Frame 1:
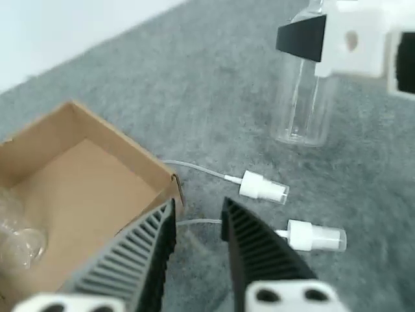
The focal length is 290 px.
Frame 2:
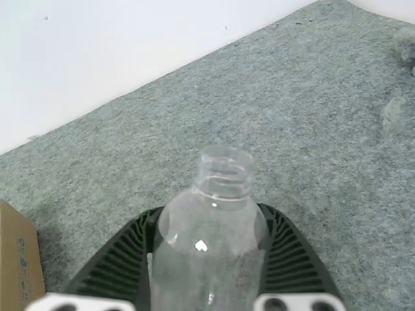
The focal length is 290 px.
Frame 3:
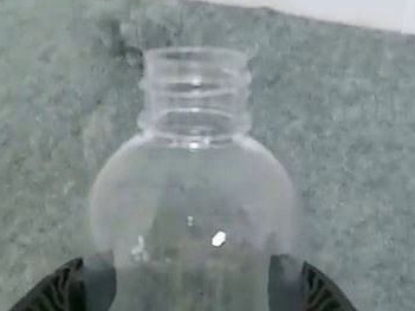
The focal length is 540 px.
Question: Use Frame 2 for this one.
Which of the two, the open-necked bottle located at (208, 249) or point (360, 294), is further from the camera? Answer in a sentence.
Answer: Point (360, 294) is the farther one.

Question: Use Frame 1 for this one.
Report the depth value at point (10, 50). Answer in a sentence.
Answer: The depth is 412 millimetres.

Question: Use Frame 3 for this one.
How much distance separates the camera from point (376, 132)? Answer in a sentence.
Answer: That's 262 millimetres.

